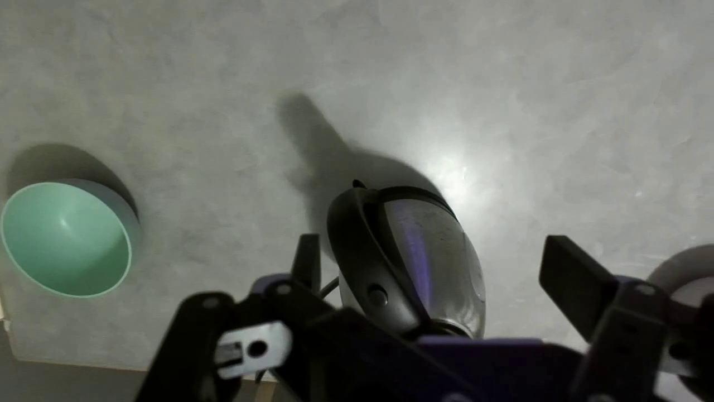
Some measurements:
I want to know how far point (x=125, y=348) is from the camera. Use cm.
It's 62.9 centimeters away.
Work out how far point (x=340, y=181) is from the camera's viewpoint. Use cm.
It's about 52.3 centimeters away.
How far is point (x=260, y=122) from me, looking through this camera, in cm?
About 49.7 centimeters.
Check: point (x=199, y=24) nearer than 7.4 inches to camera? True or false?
false
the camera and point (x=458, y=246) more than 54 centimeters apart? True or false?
false
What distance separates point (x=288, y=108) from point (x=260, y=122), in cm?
Best guess: 3.9 centimeters.
